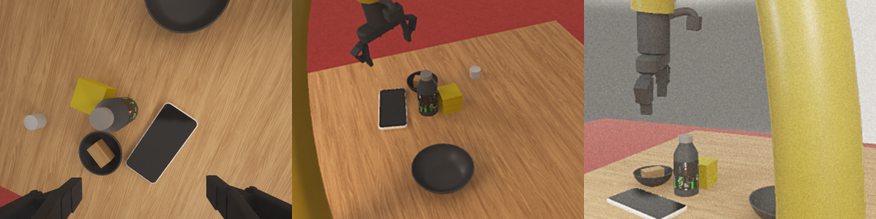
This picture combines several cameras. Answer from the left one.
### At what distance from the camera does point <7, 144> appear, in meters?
approx. 0.397 meters

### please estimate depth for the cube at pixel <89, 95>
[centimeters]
approx. 29.5 centimeters

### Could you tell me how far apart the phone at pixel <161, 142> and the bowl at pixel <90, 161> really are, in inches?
approx. 6.1 inches

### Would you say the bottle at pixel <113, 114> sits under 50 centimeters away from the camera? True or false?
true

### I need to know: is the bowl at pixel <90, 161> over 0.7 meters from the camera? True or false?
false

